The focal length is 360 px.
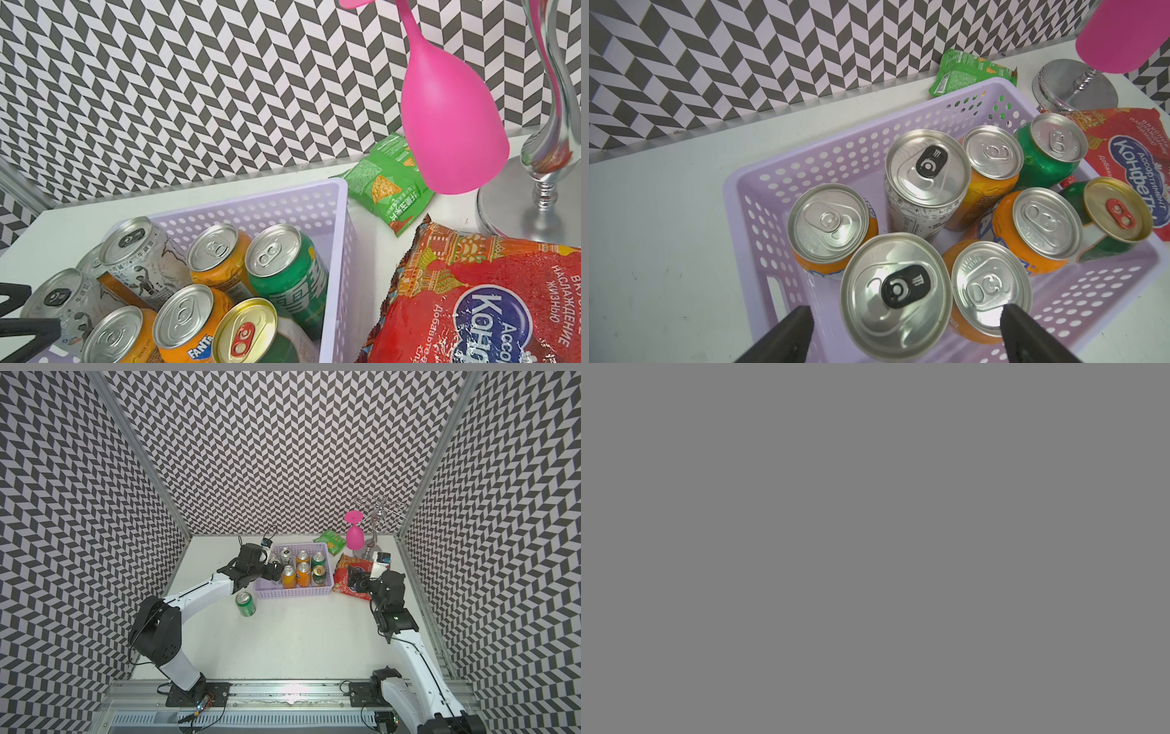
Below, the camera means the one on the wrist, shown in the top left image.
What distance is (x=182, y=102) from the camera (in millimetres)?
589

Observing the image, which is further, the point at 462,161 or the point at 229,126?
the point at 229,126

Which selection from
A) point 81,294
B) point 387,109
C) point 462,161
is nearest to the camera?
point 462,161

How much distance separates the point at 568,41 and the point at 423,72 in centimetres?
27.3

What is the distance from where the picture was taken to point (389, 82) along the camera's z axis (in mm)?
471

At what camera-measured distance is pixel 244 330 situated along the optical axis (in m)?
0.28

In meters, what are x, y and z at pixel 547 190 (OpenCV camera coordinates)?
(0.265, 0.009, 0.328)

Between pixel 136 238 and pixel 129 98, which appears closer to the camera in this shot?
pixel 136 238

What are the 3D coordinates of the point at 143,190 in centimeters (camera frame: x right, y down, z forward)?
(-27.8, 1.8, 75.3)

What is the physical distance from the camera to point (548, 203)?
0.34 metres

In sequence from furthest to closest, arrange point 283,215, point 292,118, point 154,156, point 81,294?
point 154,156 > point 292,118 > point 283,215 > point 81,294

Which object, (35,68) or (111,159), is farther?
(111,159)

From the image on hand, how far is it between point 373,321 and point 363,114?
276mm

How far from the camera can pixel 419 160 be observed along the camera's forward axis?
0.29 m

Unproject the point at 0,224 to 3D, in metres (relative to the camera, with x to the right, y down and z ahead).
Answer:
(-0.569, 0.082, 0.825)

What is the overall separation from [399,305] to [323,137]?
0.30 metres

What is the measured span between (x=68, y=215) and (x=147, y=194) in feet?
0.61

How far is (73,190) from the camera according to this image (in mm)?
810

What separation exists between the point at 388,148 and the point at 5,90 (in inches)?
24.67

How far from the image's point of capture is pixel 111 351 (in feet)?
1.06

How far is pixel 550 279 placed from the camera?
26.7cm

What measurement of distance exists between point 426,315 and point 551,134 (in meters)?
0.19

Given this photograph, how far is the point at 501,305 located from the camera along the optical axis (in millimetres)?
271
